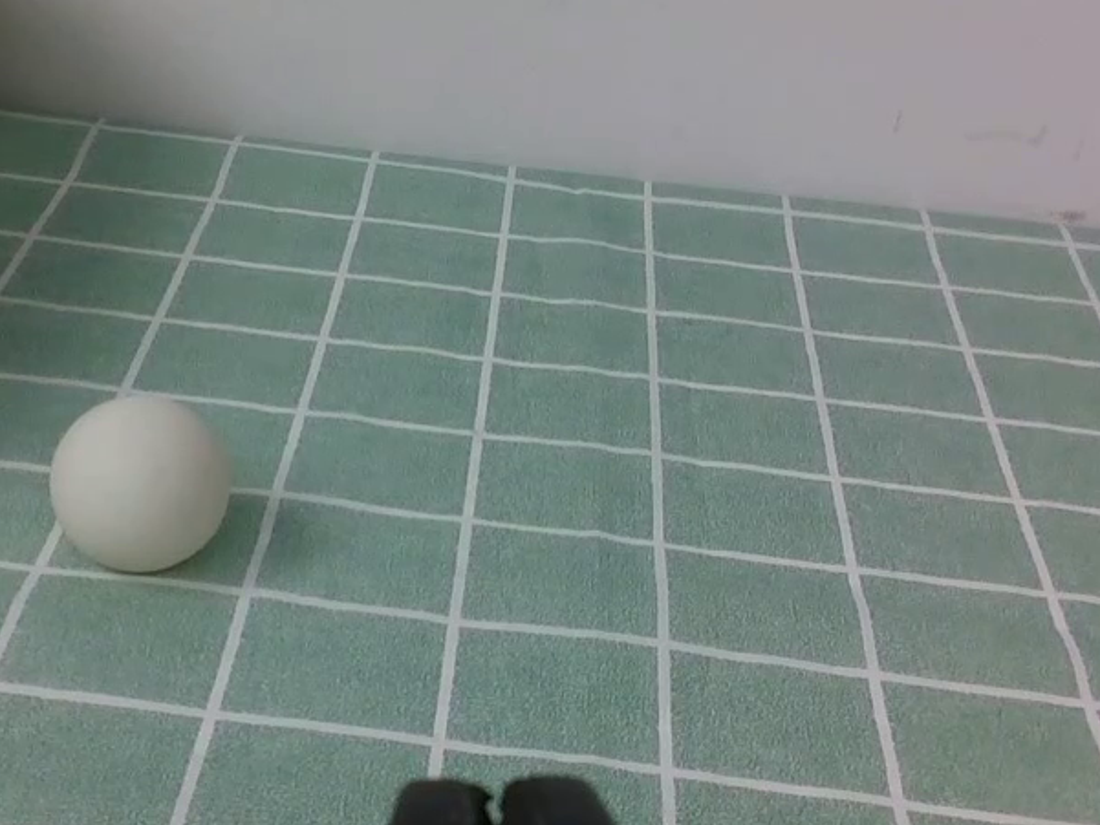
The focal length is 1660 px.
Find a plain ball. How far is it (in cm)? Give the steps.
Location: (141, 474)
Endpoints: (50, 484), (231, 484)
Span in pixels = 231 - 50 = 181 px
Physical span: about 4.1 cm
Distance = focal length * physical span / span in pixels = 1660 * 4.1 / 181 = 37.6 cm
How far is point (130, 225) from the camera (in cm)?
51.8
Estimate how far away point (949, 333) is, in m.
0.522
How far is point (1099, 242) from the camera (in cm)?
58.8
